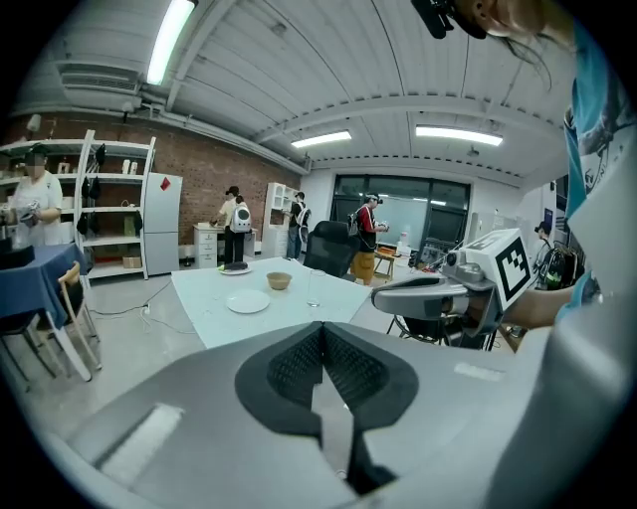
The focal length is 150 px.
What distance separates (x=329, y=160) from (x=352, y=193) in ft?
3.758

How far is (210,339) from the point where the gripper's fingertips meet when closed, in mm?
371

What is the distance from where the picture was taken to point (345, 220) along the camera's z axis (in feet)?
13.989

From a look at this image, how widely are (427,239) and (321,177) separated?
3.344 metres

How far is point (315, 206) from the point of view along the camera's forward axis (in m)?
4.395

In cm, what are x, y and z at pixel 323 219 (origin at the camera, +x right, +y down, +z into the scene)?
(6.9, -90.1, 428.9)

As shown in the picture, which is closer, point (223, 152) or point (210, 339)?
point (210, 339)

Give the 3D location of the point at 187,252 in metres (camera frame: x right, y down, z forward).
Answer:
(-2.453, 0.035, 2.210)

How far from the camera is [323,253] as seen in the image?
137.8 cm

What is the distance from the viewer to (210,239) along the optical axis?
226.5 centimetres

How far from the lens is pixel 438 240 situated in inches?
120.75

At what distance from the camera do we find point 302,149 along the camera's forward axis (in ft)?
11.126

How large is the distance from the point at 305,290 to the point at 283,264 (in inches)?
14.48

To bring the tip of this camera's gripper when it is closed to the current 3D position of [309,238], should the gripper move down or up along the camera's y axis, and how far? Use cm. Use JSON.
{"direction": "up", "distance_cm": 17.2}

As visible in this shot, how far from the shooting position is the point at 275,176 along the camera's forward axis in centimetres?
371.9

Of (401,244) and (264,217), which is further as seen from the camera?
(264,217)

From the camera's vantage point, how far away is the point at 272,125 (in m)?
2.321

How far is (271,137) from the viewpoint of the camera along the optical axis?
2.569 metres

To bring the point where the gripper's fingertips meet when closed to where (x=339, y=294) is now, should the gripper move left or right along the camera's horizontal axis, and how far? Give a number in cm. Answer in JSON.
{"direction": "right", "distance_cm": 7.5}

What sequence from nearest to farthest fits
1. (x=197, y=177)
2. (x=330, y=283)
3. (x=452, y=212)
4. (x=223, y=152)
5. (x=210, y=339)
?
(x=210, y=339), (x=330, y=283), (x=197, y=177), (x=223, y=152), (x=452, y=212)

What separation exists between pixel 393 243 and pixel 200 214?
14.390 feet

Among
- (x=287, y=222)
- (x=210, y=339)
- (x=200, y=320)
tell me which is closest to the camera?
(x=210, y=339)

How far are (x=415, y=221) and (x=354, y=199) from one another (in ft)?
5.670

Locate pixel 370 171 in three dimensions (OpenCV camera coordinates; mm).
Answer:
(1280, -2057, 3547)

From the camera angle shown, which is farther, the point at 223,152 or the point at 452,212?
the point at 452,212

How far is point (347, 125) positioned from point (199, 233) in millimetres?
3172

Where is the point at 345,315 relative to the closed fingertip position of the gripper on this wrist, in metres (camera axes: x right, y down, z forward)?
(0.078, 0.179, 0.390)
